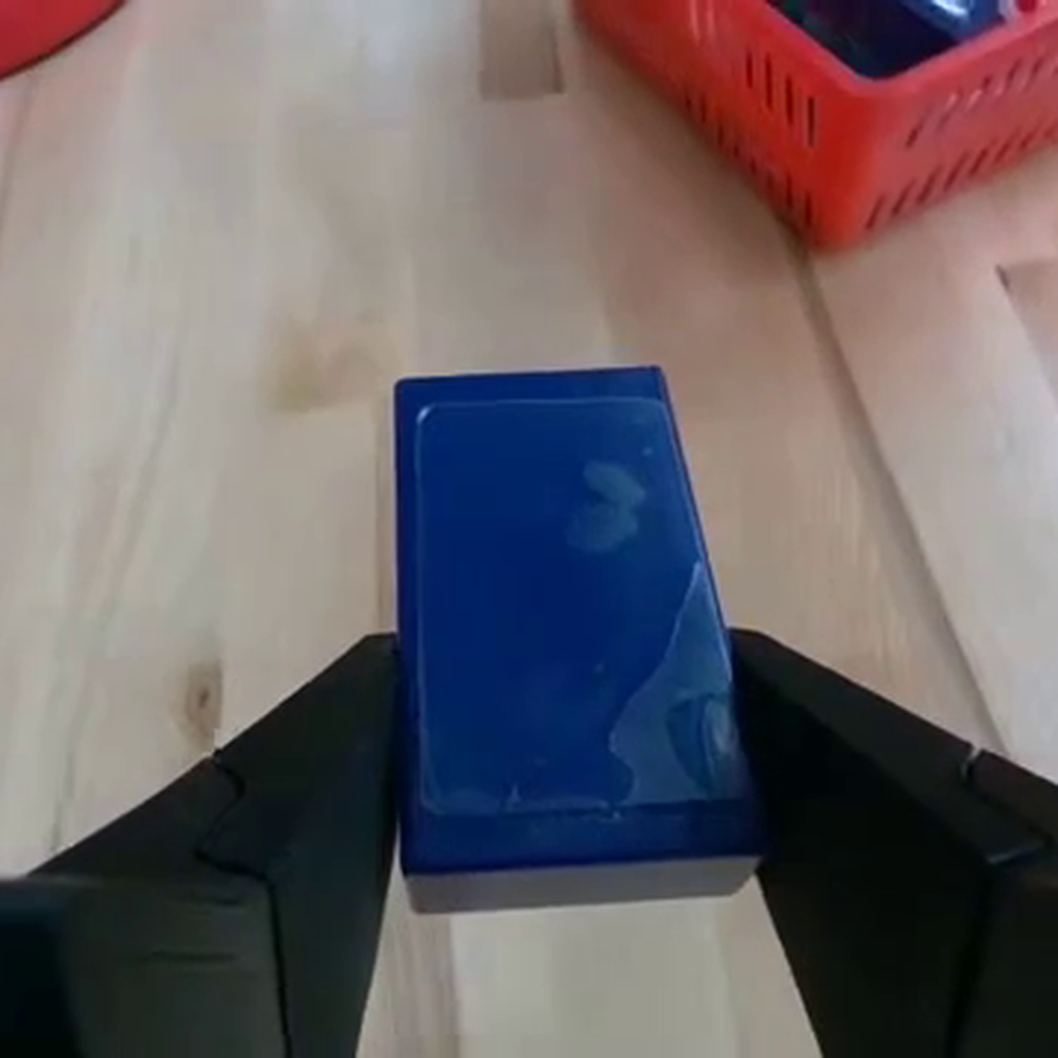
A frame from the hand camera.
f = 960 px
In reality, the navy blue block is three centimetres wide.
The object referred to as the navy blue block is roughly six centimetres long.
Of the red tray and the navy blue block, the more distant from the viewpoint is the red tray.
